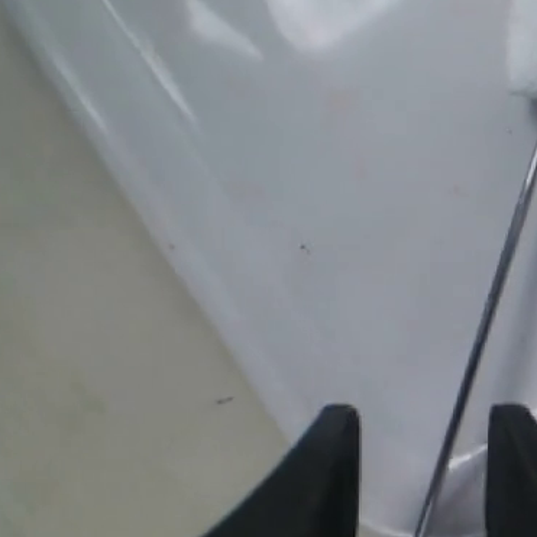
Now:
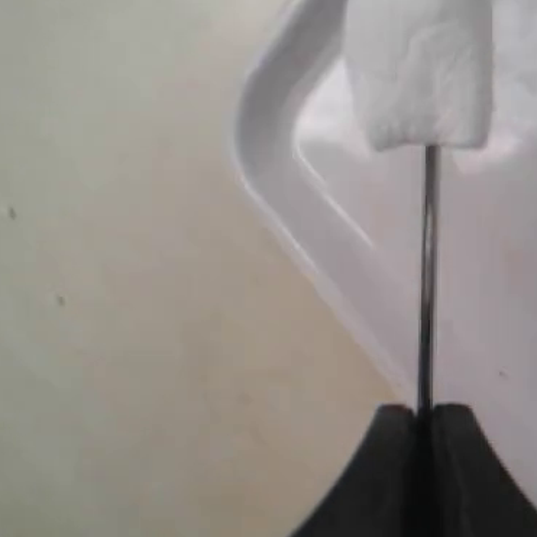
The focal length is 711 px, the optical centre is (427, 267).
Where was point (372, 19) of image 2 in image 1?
moved
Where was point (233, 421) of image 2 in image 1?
out of view
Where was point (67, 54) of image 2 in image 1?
out of view
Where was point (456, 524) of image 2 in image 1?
on the gripper
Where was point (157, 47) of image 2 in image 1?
out of view
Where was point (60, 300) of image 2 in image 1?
out of view
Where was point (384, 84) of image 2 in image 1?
moved
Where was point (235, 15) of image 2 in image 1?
out of view
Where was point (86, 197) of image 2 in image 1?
out of view
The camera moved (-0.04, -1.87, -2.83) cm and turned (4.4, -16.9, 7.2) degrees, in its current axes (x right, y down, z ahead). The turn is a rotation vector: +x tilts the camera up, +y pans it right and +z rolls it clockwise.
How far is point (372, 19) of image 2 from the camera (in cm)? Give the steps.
Same point in image 1: it moved, so can't triangulate
Depth ~ 10.1 cm
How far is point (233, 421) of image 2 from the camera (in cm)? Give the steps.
Same point in image 1: out of view, so can't triangulate
Depth ~ 23.6 cm
